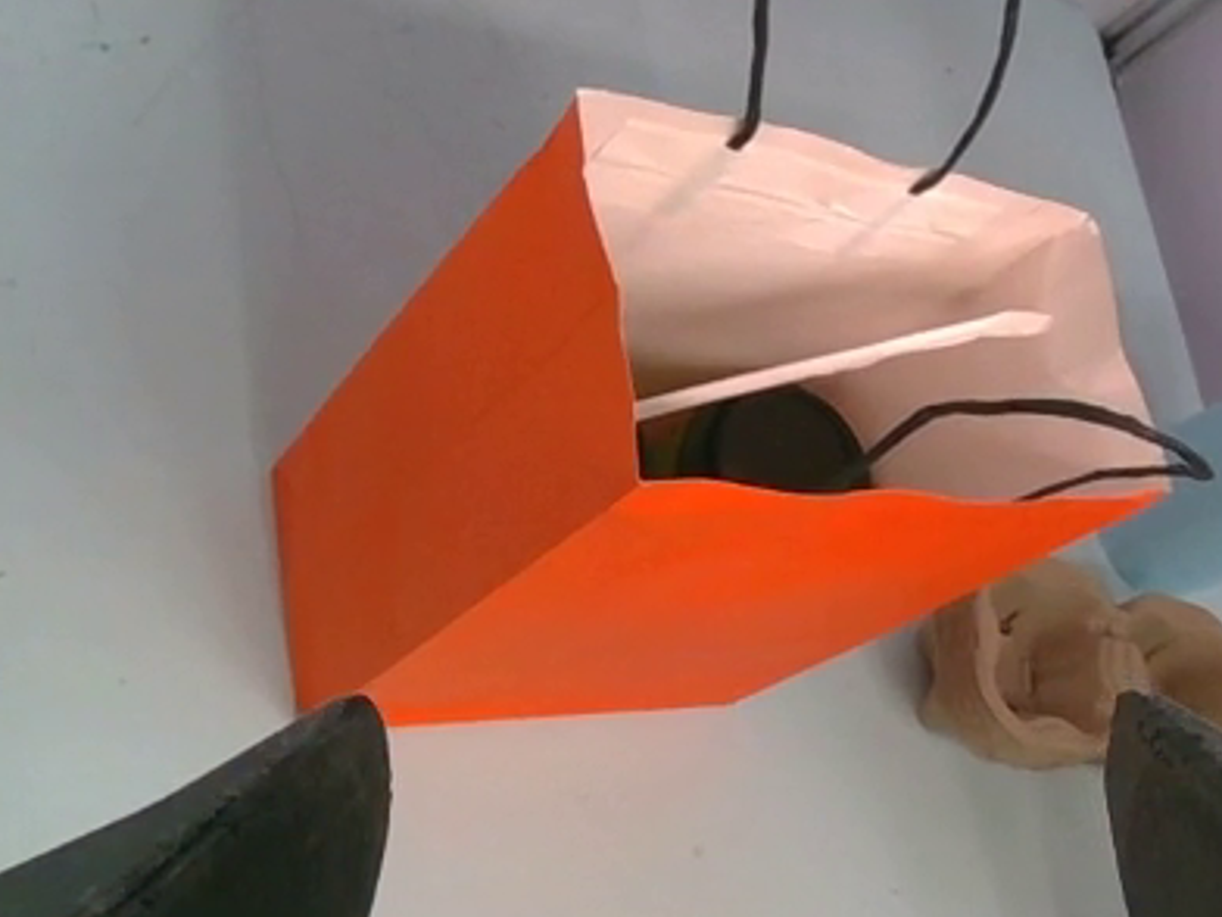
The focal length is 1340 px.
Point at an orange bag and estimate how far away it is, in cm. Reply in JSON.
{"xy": [515, 581], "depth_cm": 37.7}
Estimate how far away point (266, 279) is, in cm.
57.2
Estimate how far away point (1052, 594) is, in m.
0.713
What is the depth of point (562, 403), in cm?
35.3
